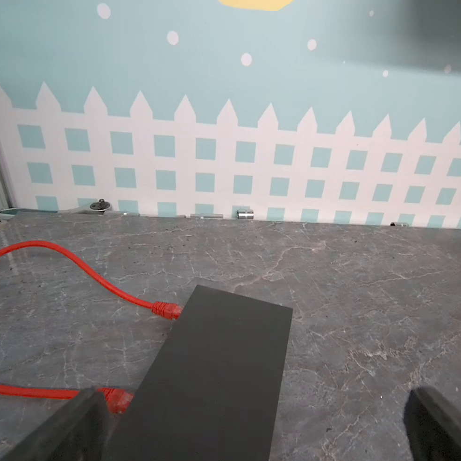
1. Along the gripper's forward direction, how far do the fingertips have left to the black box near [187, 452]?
Approximately 5.4 centimetres.
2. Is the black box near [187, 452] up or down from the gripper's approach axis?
Down.
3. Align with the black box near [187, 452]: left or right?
Left.
